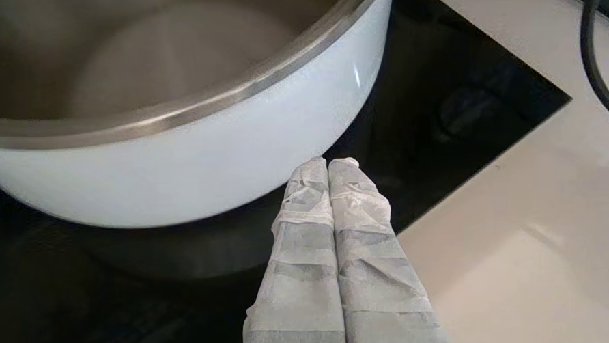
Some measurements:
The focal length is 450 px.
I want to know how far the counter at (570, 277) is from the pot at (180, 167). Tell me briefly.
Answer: My estimate is 0.231 metres.
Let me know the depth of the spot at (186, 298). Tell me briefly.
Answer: It's roughly 0.264 metres from the lens.
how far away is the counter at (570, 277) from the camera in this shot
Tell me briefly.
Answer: That's 0.261 metres.
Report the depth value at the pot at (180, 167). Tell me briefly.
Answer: That's 0.211 metres.
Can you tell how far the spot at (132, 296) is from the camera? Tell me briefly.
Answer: Roughly 0.266 metres.
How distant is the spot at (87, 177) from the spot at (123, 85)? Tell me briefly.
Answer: They're about 0.172 metres apart.
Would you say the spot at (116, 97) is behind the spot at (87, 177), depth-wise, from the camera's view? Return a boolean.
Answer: True
